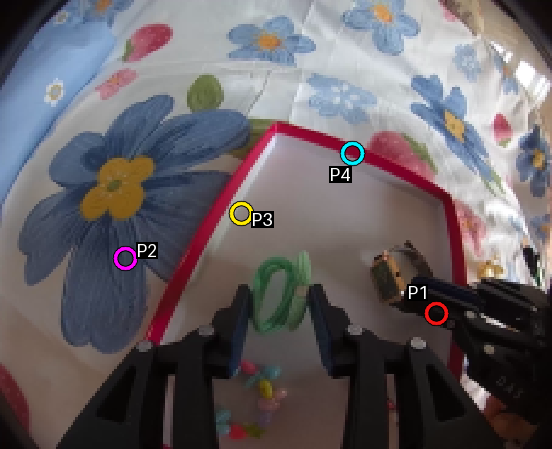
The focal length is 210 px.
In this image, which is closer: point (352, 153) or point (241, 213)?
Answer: In this photo, of point (352, 153) and point (241, 213), the one closer to the camera is point (241, 213).
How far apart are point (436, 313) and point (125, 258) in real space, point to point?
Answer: Between point (436, 313) and point (125, 258), the distance is 8.3 in.
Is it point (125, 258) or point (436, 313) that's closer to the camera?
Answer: In the depth comparison of point (125, 258) and point (436, 313), the closer one is point (436, 313).
